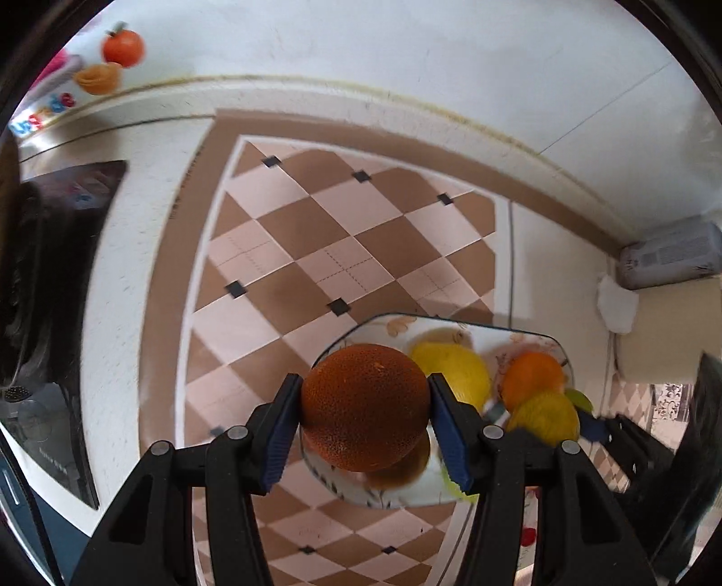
I want to know how far the surface at (486, 169) is from the camera.
25.8cm
Estimate depth: the surface at (541, 337).
22.0cm
Does the surface at (435, 268) fall at a range of less than 30cm from the camera? (yes/no)
Yes
